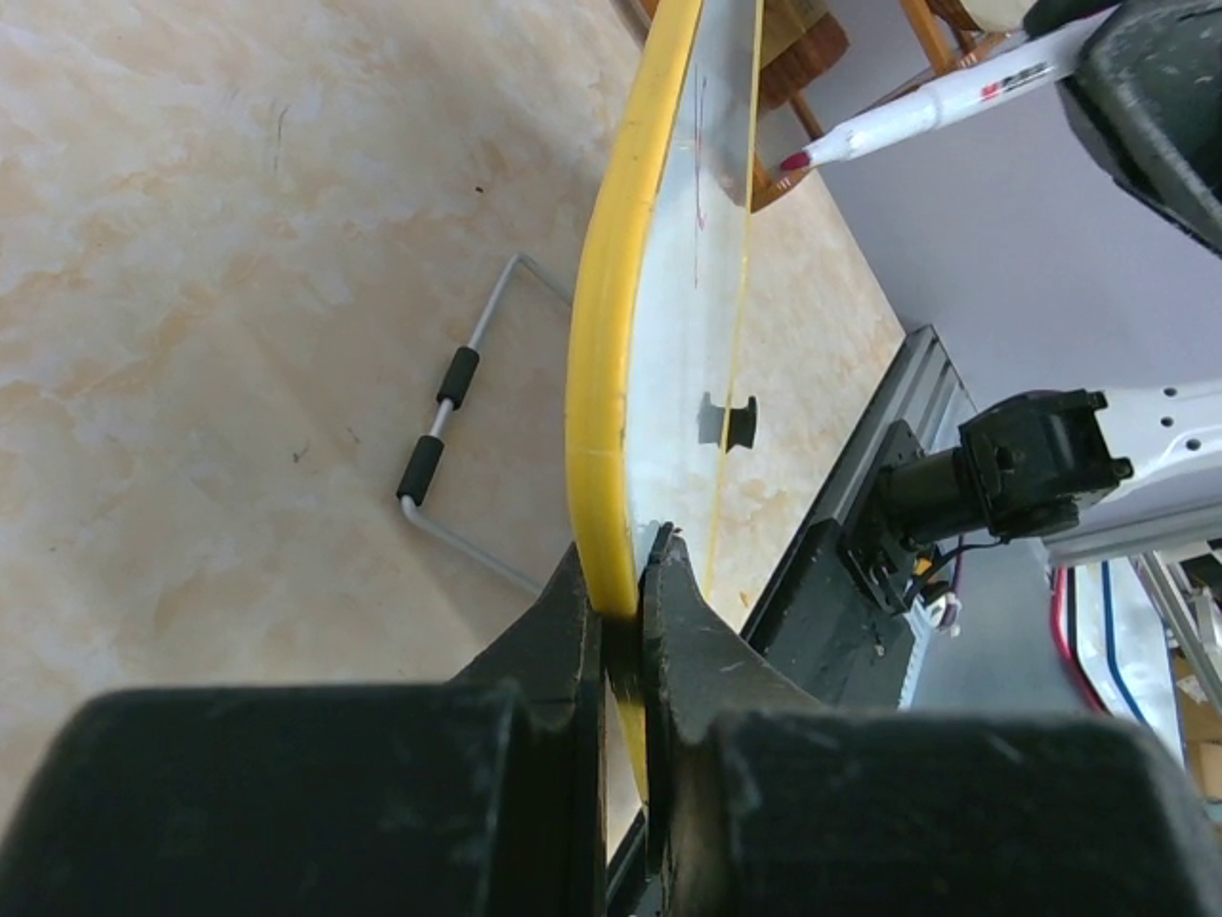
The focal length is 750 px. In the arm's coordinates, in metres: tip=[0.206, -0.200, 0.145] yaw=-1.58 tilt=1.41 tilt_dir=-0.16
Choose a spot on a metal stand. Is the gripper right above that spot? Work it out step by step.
Metal stand: pixel (421, 469)
Going straight down, the gripper lands at: (338, 660)
Error right in the image ≈ 0.016 m
Error up in the image ≈ 0.072 m
Image right, in the arm's axes = (cos(yaw), sin(yaw)) = (cos(-1.58), sin(-1.58)) = (-0.009, -1.000)
Image up, in the arm's axes = (-sin(yaw), cos(yaw)) = (1.000, -0.009)
Move = error right × image right + error up × image up = 0.016 × (-0.009, -1.000) + 0.072 × (1.000, -0.009) = (0.072, -0.017) m
Target = tip + move = (0.206, -0.200) + (0.072, -0.017) = (0.278, -0.217) m
Length of the move = √(0.072² + (-0.017)²) = 0.074 m
Lined up (within 0.02 m)? 0.074 ≥ 0.02, so no
